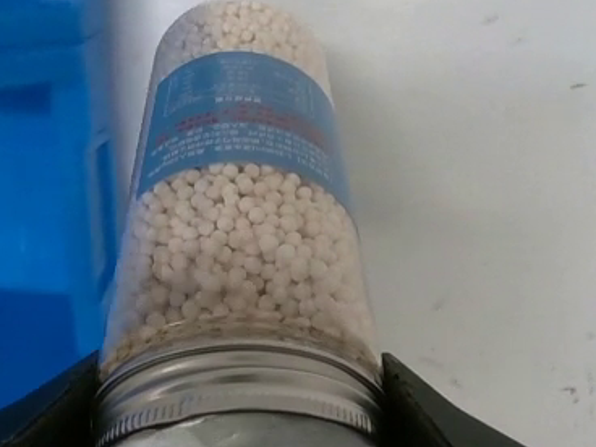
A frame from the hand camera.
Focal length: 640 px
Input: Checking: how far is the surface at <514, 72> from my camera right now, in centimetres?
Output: 29.9 centimetres.
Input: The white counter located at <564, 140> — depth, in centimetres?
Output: 31.1 centimetres.
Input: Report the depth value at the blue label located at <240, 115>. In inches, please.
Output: 6.4 inches.
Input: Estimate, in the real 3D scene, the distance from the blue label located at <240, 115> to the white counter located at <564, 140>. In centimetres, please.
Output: 20.6 centimetres.
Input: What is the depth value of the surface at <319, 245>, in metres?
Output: 0.134 metres.
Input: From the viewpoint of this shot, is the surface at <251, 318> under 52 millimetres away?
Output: No.
